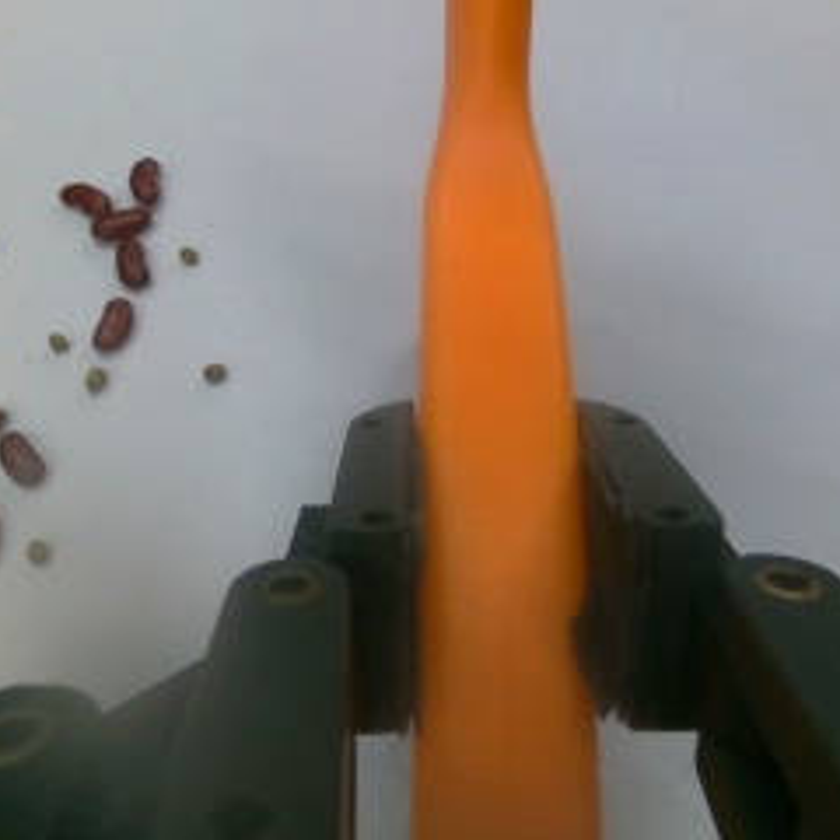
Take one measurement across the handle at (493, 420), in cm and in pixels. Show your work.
Real size: about 2.0 cm
Endpoints: (414, 420), (579, 420)
Size in the image = 579 - 414 = 165 px
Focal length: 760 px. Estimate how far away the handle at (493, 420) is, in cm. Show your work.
Distance from the camera = focal length * real size / size in the image = 760 * 2.0 / 165 = 9.2 cm
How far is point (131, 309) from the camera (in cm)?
19.4
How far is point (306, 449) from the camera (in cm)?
17.9
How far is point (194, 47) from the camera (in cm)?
24.7
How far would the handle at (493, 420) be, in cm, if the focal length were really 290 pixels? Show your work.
Distance from the camera = focal length * real size / size in the image = 290 * 2.0 / 165 = 3.5 cm
